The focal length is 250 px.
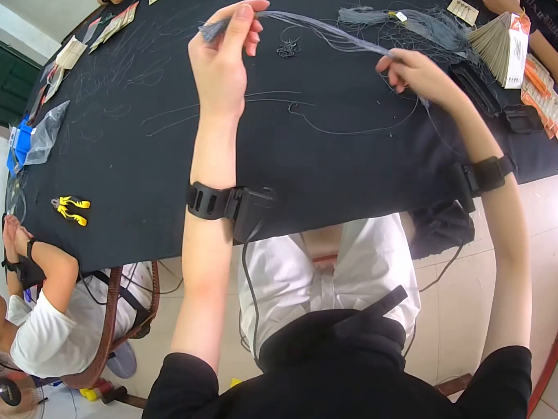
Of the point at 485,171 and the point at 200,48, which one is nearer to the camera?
the point at 200,48

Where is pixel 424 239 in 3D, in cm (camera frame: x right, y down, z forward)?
(59.2, 11.6, 89.1)

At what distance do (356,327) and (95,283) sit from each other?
0.730m

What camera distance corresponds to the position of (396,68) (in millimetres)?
277

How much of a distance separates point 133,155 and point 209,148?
27.0cm

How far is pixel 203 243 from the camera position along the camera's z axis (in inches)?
10.50

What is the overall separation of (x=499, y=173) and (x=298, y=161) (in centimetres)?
26.4

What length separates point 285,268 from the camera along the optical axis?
0.507 m

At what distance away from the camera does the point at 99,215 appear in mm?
404

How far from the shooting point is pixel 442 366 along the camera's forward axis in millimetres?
755

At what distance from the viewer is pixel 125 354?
1145 millimetres

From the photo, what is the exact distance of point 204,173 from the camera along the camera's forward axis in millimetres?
240

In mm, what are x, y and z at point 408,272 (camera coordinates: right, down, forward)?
(279, 134, 477)

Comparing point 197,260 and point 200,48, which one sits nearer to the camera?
point 200,48

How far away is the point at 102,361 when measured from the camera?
0.379 m

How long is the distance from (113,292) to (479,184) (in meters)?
0.691

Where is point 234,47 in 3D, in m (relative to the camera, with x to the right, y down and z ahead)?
(-0.036, -0.132, 0.169)

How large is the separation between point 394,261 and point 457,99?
1.111 ft

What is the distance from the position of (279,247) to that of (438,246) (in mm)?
750

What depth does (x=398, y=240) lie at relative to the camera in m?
0.483
